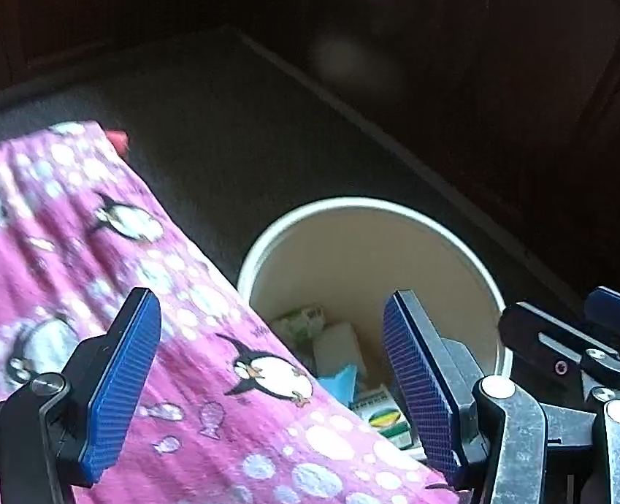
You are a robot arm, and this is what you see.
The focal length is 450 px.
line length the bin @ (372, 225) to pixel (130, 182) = 264 mm
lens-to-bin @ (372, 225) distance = 485 mm
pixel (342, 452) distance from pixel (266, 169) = 978 mm
